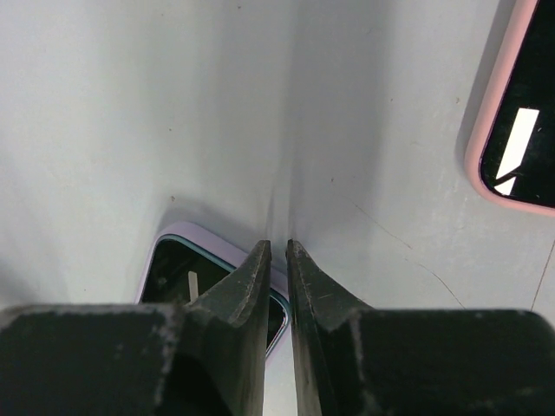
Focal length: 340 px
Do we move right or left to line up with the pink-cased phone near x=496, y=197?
right
